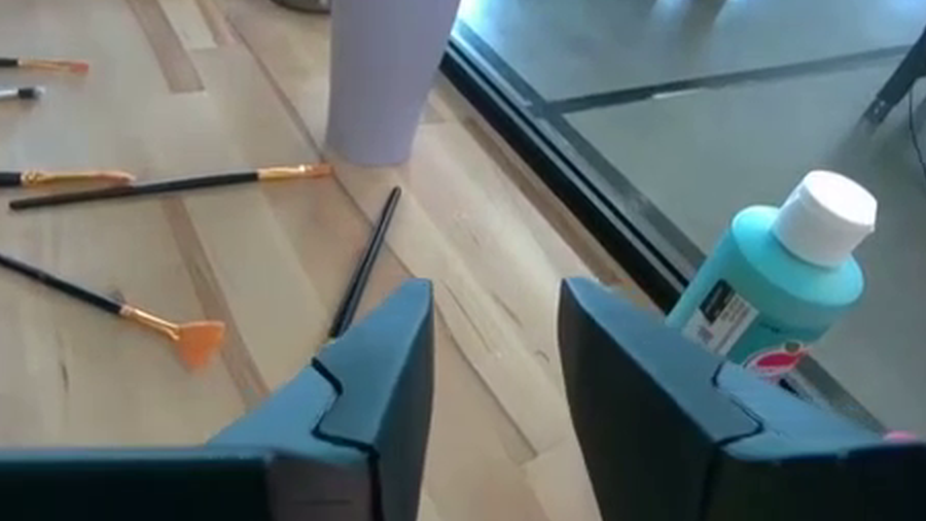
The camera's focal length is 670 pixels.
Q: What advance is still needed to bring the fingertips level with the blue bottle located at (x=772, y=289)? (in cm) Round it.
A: 11 centimetres
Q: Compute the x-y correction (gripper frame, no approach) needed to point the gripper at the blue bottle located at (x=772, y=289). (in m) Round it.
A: Right by 0.10 metres, then down by 0.06 metres
